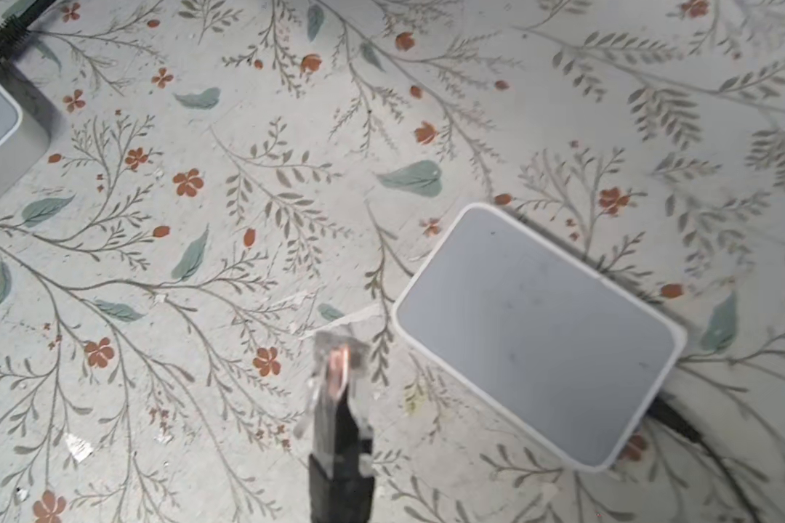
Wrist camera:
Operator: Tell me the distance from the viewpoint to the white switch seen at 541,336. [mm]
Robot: It's roughly 203 mm from the lens.
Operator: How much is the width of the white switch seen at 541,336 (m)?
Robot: I'd put it at 0.071 m.
